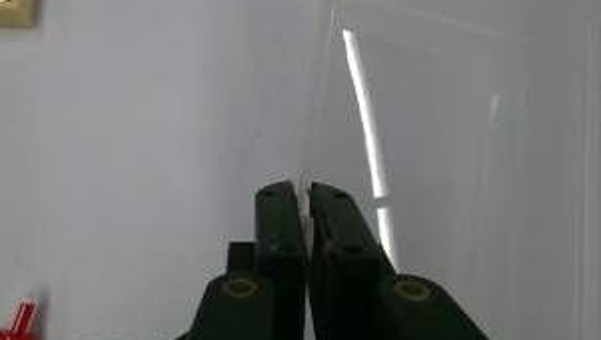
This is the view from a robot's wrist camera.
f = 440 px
Of the point at (554, 299) and the point at (204, 229), the camera is farther from the point at (204, 229).
Of the point at (570, 281) and the point at (322, 203), the camera is farther from the point at (570, 281).
The point at (432, 111) lies at roughly one hundred sixteen millimetres from the camera.
The distance from the camera to the point at (516, 215) comes out to one hundred fifteen millimetres.
